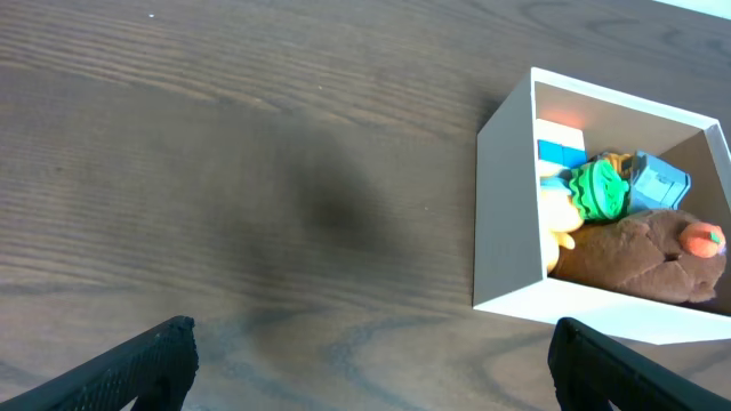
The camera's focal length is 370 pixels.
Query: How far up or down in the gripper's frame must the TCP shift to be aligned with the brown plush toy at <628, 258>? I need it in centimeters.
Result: 8 cm down
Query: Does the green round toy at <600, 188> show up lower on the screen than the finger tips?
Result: no
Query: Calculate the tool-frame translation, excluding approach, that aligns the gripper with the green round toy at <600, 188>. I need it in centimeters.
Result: 19 cm right, 5 cm down
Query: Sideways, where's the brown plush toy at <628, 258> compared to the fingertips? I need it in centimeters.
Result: 19 cm right
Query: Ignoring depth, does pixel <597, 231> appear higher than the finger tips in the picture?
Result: yes
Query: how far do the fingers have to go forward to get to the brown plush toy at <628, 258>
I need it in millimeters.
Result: about 151 mm
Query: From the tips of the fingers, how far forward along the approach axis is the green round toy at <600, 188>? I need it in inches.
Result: about 8 in
